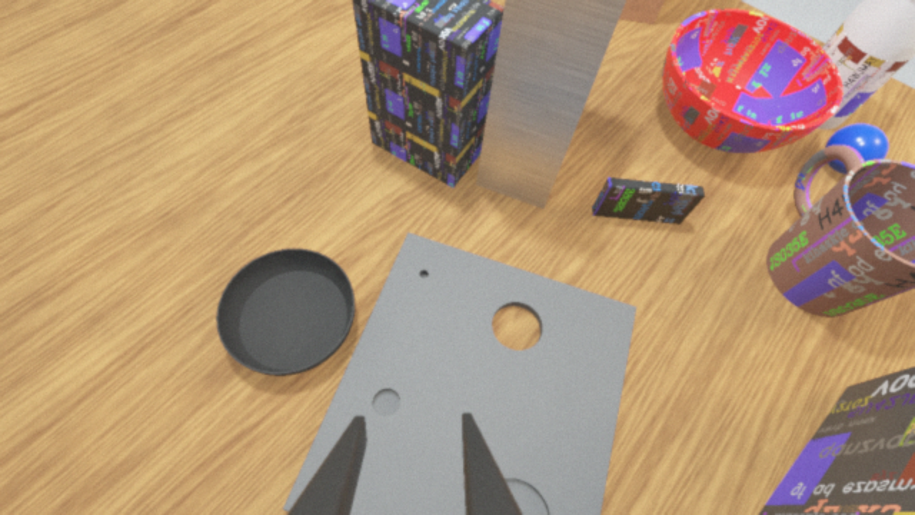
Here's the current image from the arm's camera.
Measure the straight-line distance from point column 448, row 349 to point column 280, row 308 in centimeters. 11.2
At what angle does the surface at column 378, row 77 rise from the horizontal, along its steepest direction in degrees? 90
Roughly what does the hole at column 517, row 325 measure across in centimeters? 3.3
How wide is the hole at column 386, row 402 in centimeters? 1.6
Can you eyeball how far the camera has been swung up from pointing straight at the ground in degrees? 28
